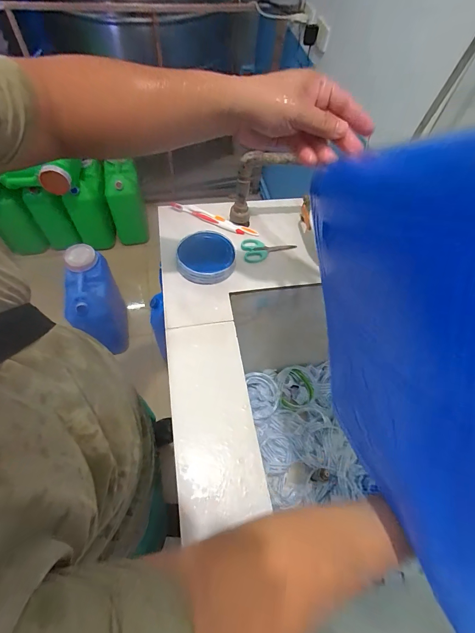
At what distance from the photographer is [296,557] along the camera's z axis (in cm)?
27.3

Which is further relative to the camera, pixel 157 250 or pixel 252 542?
pixel 157 250

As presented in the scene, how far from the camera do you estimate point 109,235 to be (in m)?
1.665

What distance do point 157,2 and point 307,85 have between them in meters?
1.517

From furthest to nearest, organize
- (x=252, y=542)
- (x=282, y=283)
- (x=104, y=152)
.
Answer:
(x=282, y=283) > (x=104, y=152) > (x=252, y=542)

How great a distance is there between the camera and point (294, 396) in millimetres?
943

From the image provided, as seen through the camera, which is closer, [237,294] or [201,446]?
[201,446]

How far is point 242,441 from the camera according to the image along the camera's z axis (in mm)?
477

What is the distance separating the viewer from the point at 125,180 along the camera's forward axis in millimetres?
1523

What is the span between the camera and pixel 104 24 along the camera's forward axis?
1352mm

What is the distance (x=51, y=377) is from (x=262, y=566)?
251 millimetres

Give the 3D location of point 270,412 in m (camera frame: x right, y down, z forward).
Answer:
(0.096, 0.274, 0.884)

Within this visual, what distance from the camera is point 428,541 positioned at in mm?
287

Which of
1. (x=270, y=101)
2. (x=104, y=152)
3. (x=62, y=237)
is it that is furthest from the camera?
(x=62, y=237)

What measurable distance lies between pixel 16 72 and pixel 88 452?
375 mm

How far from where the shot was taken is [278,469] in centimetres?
79.8

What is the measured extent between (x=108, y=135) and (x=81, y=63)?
69mm

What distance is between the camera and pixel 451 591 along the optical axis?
0.861ft

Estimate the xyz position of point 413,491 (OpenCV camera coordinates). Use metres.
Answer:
(0.173, 0.172, 0.307)

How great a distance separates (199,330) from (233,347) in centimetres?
6.9

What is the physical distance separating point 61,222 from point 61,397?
62.04 inches

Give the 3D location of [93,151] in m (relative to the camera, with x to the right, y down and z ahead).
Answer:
(-0.181, -0.206, 0.379)

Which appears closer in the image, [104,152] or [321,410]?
[104,152]
